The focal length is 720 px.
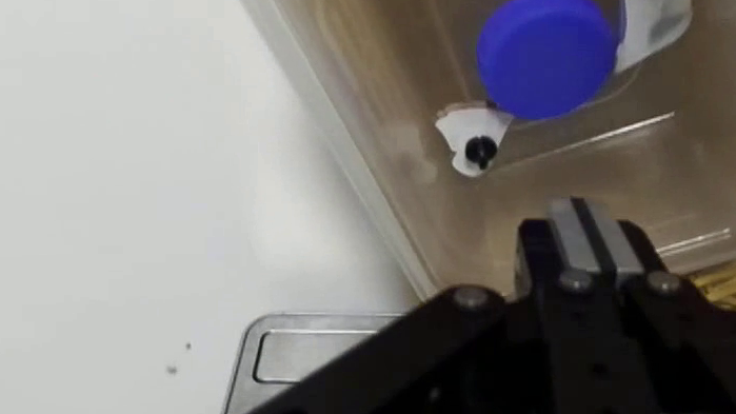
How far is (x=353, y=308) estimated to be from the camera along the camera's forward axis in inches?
12.98

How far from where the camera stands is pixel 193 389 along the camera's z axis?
362 mm

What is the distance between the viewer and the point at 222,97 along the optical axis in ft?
0.901

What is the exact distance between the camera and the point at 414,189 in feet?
0.709

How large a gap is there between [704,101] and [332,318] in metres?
0.168

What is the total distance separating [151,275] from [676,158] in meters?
0.222

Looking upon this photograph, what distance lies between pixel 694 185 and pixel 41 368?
0.997ft

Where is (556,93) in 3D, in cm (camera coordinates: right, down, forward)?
(5.6, -3.4, 20.9)

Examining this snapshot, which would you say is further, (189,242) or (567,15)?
(189,242)

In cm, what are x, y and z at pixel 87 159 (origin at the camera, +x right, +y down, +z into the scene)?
(-11.0, -1.9, 29.2)

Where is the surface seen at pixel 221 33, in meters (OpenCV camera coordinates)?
(-0.052, -0.062, 0.261)

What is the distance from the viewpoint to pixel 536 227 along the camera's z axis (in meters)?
0.159

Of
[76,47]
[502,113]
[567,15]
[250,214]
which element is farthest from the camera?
[250,214]

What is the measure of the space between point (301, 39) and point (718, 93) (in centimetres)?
13.4

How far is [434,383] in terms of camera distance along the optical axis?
0.352 ft

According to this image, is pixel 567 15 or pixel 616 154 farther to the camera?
pixel 616 154

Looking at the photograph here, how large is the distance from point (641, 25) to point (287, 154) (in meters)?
0.142

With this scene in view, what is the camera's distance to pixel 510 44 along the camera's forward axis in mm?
201

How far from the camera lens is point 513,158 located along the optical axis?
0.810ft

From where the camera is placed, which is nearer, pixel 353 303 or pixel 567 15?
pixel 567 15

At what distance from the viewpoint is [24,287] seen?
330 mm

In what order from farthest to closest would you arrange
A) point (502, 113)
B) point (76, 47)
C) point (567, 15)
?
point (76, 47), point (502, 113), point (567, 15)

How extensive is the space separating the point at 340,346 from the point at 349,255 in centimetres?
4.1
